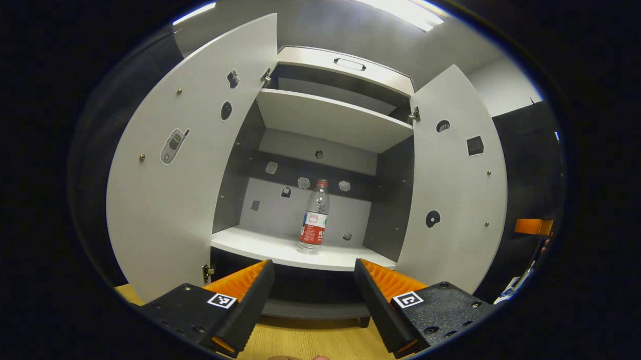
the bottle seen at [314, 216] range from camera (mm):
408
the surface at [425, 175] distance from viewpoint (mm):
343
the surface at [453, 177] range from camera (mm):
252
